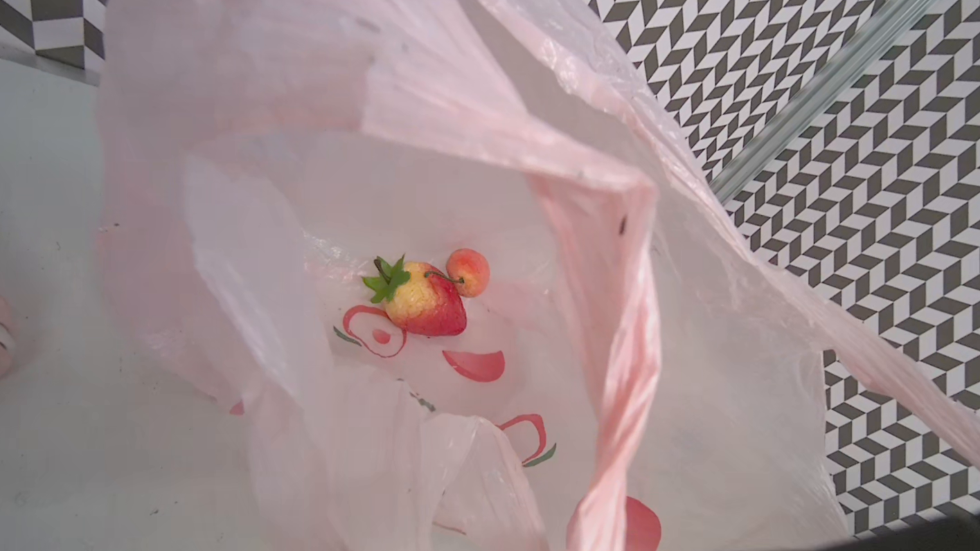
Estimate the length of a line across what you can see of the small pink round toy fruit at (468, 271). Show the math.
Real span ≈ 4.3 cm
Edge pixels: (454, 251), (483, 291)
Span in the image = √((483 − 454)² + (291 − 251)²) = 49 px
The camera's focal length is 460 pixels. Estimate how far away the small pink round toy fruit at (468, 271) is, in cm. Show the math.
Distance from the camera = focal length × real span / span in the image = 460 × 4.3 / 49 = 40.4 cm
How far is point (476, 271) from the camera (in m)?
0.414
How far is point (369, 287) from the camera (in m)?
0.373
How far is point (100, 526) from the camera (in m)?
0.221
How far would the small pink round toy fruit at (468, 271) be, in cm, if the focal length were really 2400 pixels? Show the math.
Distance from the camera = focal length × real span / span in the image = 2400 × 4.3 / 49 = 210.6 cm
